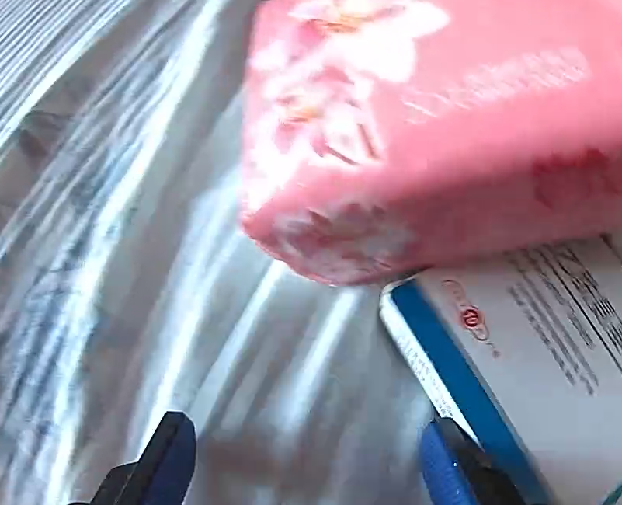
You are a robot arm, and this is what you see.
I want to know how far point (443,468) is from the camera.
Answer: about 9.4 cm
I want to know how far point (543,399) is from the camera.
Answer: about 11.0 cm
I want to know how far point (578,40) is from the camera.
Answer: about 7.2 cm
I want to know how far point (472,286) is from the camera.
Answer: about 12.7 cm
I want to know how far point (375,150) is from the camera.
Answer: about 9.0 cm
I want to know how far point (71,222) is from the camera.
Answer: about 15.6 cm
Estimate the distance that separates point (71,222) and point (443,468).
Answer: about 14.3 cm
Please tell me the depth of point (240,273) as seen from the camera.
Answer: about 14.1 cm
